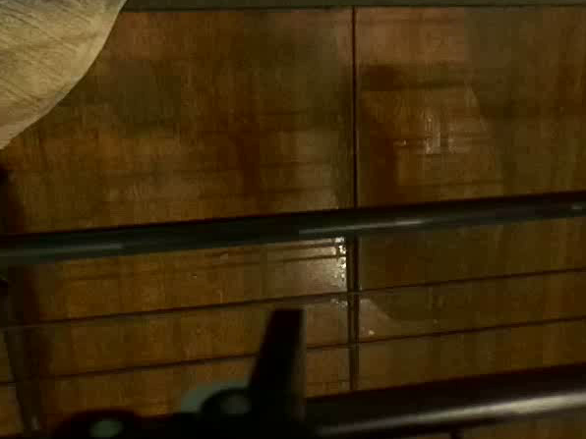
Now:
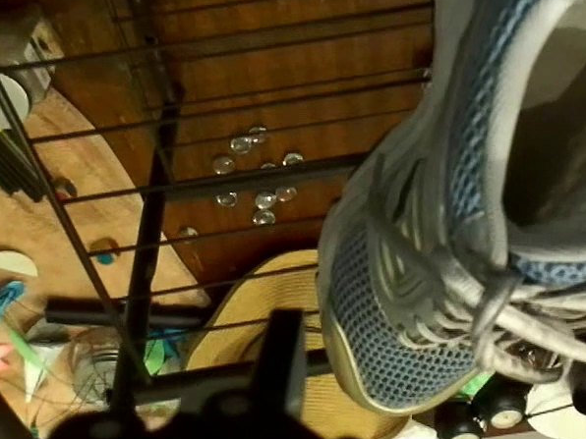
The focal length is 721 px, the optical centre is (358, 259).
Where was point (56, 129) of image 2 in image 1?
out of view
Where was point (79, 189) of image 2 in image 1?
out of view
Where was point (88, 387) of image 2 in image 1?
out of view
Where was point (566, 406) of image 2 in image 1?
out of view
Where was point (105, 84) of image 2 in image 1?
out of view
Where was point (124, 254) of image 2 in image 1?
out of view
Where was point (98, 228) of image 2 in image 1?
out of view
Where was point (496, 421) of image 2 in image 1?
out of view
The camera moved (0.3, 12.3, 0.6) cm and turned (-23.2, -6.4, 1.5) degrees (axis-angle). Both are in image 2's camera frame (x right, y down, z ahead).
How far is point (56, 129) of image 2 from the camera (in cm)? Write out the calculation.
Same point in image 1: out of view, so can't triangulate
Depth ≈ 60.8 cm
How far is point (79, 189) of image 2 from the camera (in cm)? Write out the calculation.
Same point in image 1: out of view, so can't triangulate
Depth ≈ 65.4 cm
